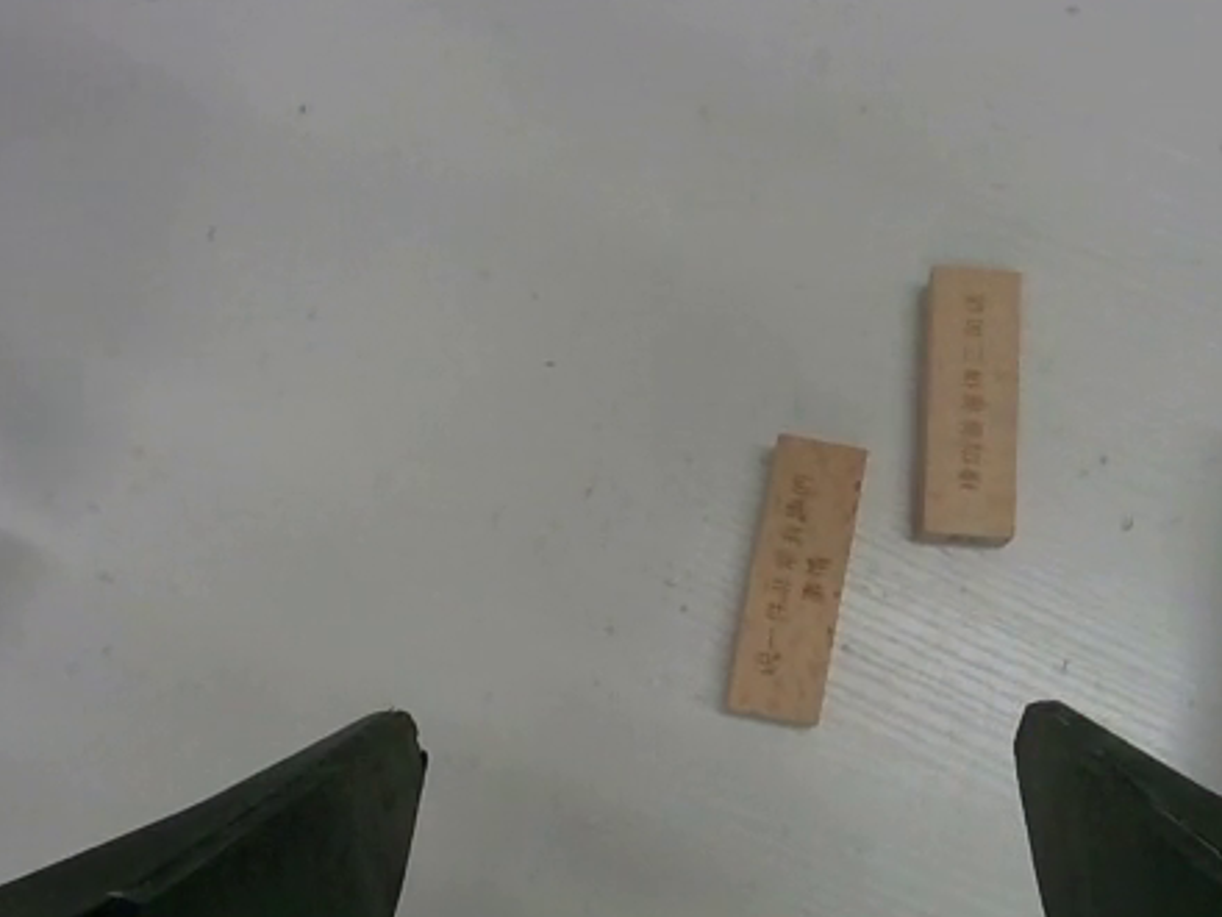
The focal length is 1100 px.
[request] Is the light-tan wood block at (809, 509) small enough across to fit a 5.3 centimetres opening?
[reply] Yes.
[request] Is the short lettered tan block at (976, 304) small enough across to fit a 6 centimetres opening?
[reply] Yes.
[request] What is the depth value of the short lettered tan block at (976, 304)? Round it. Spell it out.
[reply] Thirty centimetres.
